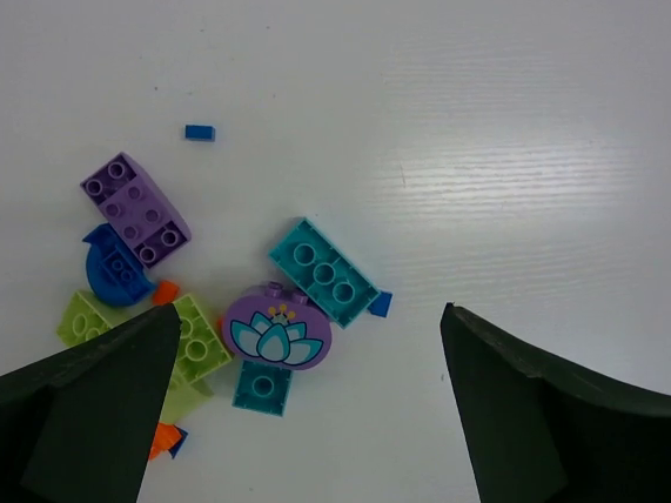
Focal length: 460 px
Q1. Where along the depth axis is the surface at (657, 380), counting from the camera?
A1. 307 mm

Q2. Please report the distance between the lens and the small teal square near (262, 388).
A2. 275 mm

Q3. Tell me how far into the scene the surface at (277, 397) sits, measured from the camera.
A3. 276 mm

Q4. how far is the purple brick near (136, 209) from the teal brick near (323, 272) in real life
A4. 112 mm

